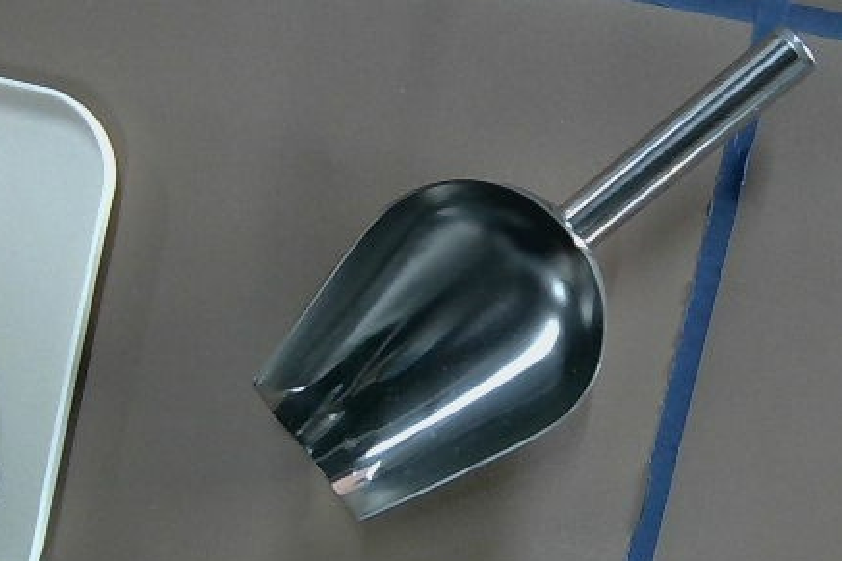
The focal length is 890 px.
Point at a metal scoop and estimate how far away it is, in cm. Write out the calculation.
Location: (449, 340)
Endpoints: (304, 448), (807, 49)
Apparent size = √((807 - 304)² + (448 - 49)²) = 642 px
True size ≈ 23.6 cm
Depth = focal length · true size / apparent size = 890 · 23.6 / 642 = 32.7 cm
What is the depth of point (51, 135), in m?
0.37
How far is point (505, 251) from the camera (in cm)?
31.7
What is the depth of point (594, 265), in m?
0.30
